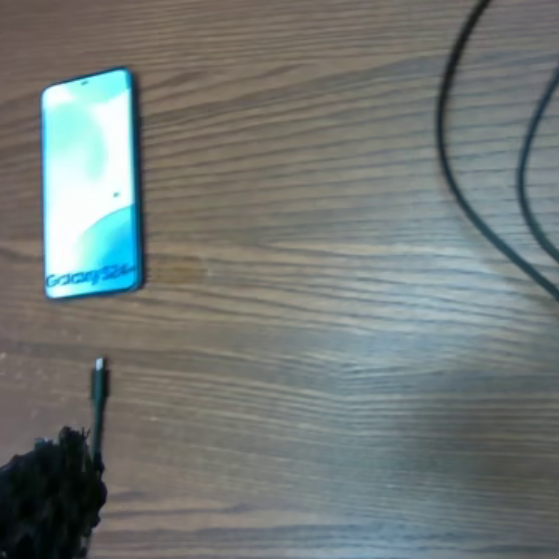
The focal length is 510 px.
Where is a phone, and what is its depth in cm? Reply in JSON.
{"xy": [93, 243], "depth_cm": 34.2}
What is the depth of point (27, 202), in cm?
36.7
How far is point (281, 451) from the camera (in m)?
0.31
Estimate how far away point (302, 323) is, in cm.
31.3
